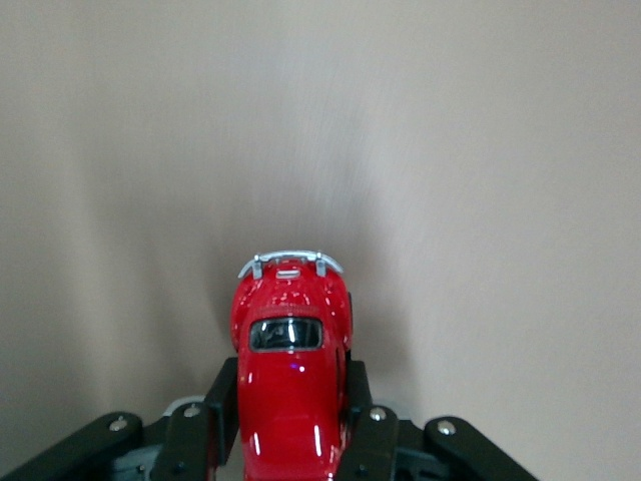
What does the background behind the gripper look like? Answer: The background is a plain, pale grey surface with soft shadows on it.
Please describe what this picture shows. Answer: A glossy red toy car is positioned between the black jaws of a gripper, in front of a plain, pale grey surface.
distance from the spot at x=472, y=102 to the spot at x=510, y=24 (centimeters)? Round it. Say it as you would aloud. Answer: four centimetres
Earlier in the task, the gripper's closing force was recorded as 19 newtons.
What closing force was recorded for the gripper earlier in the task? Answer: 19 newtons
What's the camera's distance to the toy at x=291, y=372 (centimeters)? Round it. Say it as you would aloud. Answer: thirteen centimetres
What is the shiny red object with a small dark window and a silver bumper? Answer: It is a toy car.
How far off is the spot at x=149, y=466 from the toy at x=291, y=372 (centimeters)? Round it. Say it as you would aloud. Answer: five centimetres
